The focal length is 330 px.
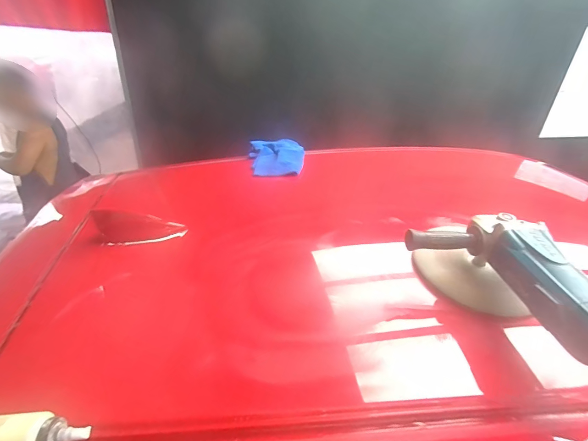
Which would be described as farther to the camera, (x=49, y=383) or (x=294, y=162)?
(x=294, y=162)

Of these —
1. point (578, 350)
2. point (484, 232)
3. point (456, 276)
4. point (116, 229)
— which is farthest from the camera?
point (116, 229)

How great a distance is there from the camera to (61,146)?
2111 mm

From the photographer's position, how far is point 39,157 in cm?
207.4

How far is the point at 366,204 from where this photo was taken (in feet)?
3.032

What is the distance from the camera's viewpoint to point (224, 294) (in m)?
0.597

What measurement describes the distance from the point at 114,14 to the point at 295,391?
9.084ft

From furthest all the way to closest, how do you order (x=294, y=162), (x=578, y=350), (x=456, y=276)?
1. (x=294, y=162)
2. (x=456, y=276)
3. (x=578, y=350)

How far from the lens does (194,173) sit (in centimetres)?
100.4

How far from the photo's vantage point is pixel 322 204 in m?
0.860

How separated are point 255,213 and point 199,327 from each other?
324mm

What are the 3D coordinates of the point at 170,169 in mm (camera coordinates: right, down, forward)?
(-379, -157, 1027)

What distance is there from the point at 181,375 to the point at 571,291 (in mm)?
546

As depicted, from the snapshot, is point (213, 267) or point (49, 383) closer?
point (49, 383)

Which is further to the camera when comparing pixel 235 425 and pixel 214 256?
pixel 214 256

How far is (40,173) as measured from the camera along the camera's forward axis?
215.9 centimetres

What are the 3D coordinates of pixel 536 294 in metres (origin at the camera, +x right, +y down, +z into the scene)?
(0.339, 0.103, 0.466)

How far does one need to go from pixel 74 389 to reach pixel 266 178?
0.689 m

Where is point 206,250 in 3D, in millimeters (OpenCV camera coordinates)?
(-180, 63, 688)

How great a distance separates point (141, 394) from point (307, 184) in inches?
25.73

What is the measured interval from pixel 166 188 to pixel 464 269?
0.706 m

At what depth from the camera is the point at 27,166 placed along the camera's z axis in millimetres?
2033

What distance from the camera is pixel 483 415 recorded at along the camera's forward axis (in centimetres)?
46.8
